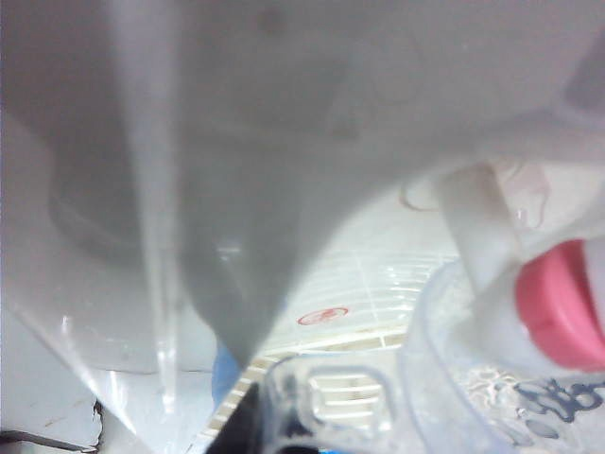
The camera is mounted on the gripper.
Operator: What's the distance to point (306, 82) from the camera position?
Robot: Its depth is about 71 millimetres.
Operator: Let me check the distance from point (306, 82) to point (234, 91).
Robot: 12 millimetres or so.
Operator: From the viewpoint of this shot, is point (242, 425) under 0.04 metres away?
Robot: No.
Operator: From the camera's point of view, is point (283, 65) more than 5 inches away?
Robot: No.
